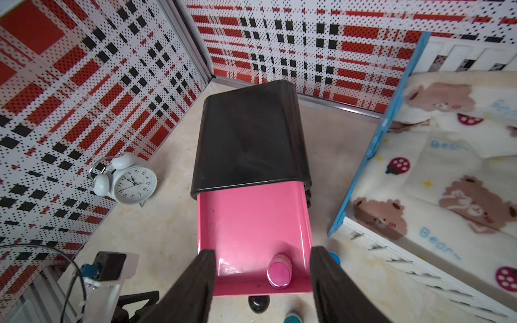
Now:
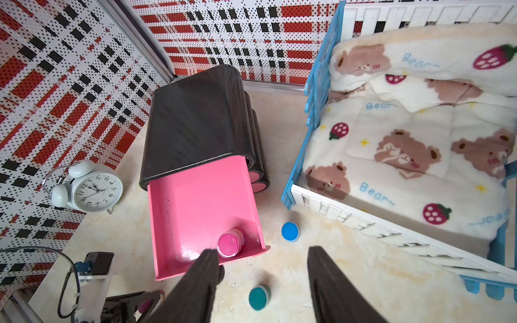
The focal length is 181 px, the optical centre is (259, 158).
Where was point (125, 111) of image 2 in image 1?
[164, 105]
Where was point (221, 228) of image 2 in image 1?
[266, 250]
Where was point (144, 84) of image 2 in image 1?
[184, 81]
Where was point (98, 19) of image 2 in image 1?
[154, 15]
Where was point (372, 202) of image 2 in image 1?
[432, 250]
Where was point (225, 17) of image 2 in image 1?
[280, 27]
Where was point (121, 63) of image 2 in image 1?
[167, 59]
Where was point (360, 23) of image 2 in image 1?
[444, 57]
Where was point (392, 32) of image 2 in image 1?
[482, 74]
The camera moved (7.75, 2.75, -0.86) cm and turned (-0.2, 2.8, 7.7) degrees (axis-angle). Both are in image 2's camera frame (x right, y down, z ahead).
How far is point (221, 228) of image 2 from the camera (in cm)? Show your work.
Match in image 1: (266, 250)
Lens distortion: small, but non-square pixels can throw off triangulation
Depth ≈ 29.5 cm
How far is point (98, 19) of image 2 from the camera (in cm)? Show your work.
Match in image 1: (154, 15)
Lens distortion: small, but non-square pixels can throw off triangulation
Depth ≈ 51.4 cm
